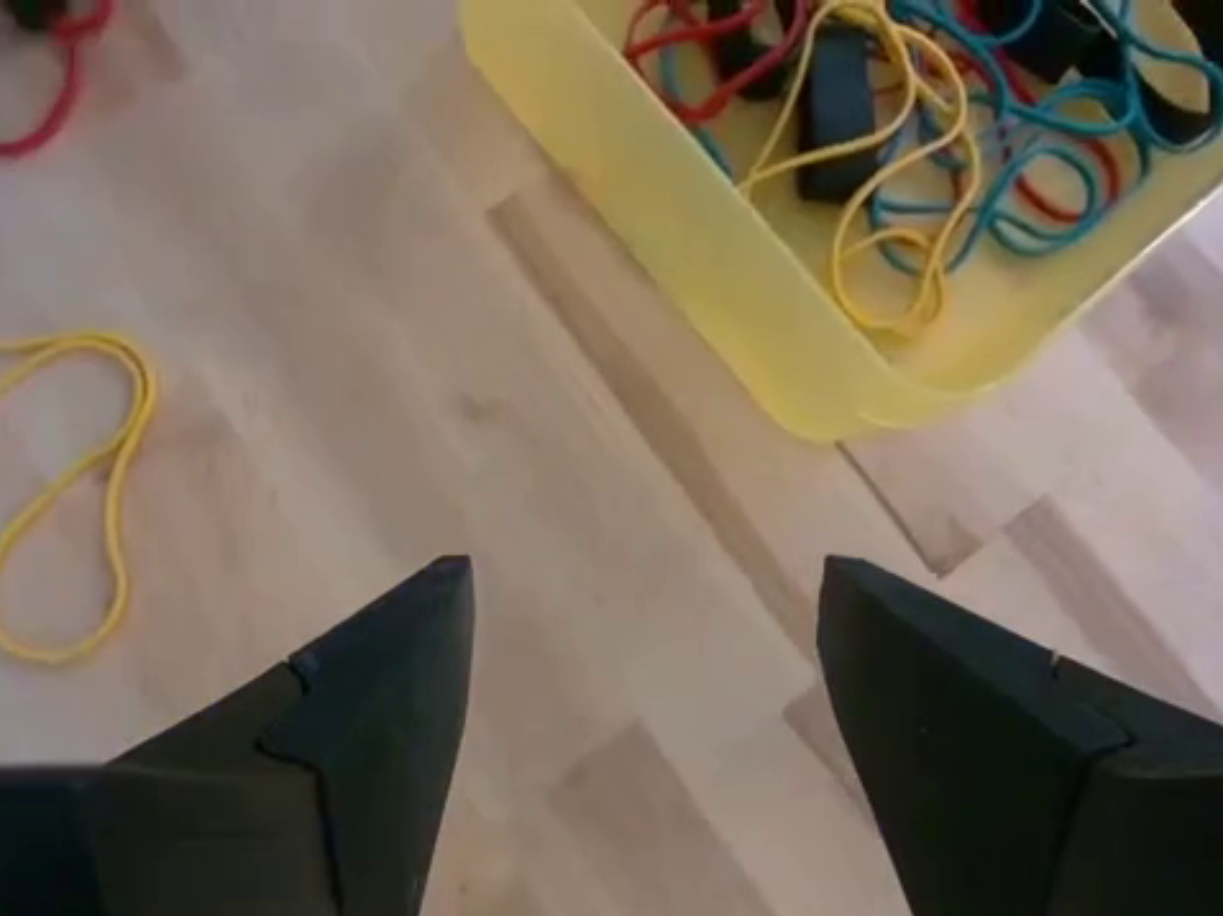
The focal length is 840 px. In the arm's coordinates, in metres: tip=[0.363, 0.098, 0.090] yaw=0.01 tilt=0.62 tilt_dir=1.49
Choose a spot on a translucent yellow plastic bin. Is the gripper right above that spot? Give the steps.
Translucent yellow plastic bin: pixel (727, 257)
Going straight down, the gripper lands at: (600, 641)
Error right in the picture ~ 0.025 m
Error up in the picture ~ 0.083 m
Picture right, in the arm's axes = (cos(yaw), sin(yaw)) = (cos(0.01), sin(0.01)) = (1.000, 0.010)
Picture up, in the arm's axes = (-sin(yaw), cos(yaw)) = (-0.010, 1.000)
Move = error right * picture right + error up * picture up = 0.025 * (1.000, 0.010) + 0.083 * (-0.010, 1.000) = (0.024, 0.083) m
Goal = tip + move = (0.363, 0.098) + (0.024, 0.083) = (0.387, 0.181) m
Length of the move = sqrt(0.024**2 + 0.083**2) = 0.086 m
Lined up (within 0.02 m)? 0.086 >= 0.02, so no
